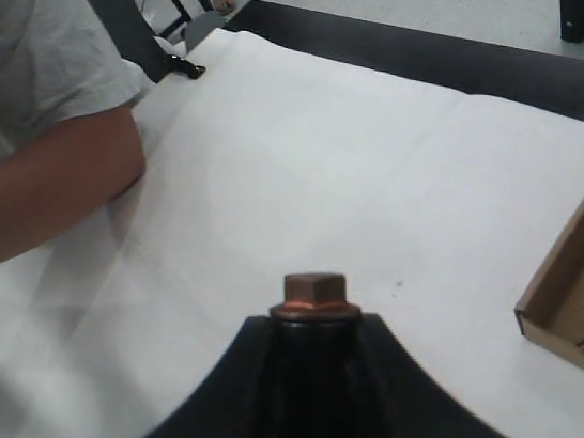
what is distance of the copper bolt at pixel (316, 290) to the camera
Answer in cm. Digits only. 10.8
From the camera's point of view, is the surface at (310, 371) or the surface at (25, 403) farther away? surface at (25, 403)
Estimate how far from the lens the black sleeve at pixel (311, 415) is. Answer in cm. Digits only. 10.3
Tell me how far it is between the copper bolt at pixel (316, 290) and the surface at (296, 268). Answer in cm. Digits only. 33.3
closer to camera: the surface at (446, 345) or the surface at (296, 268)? surface at (446, 345)
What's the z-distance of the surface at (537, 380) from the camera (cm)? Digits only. 31.3
